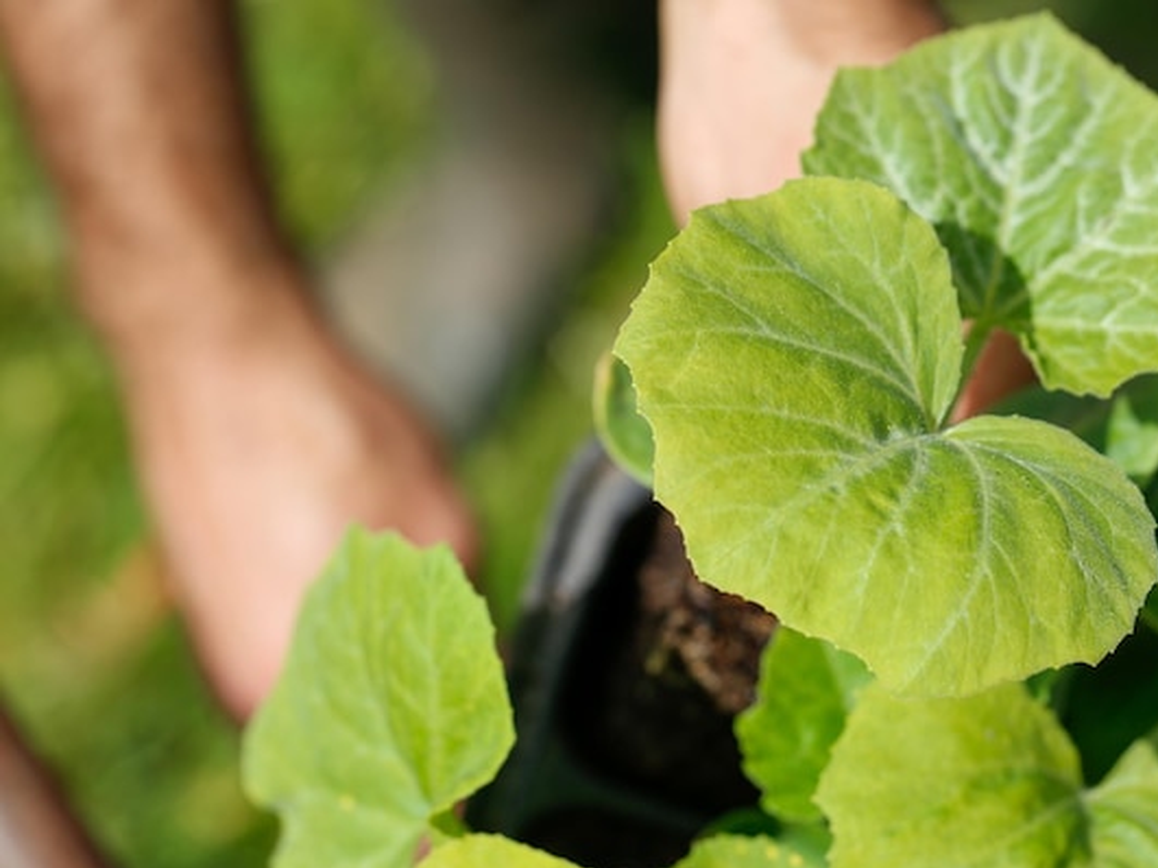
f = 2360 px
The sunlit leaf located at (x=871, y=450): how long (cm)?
10.0 cm
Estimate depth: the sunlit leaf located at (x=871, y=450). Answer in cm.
41.0 cm
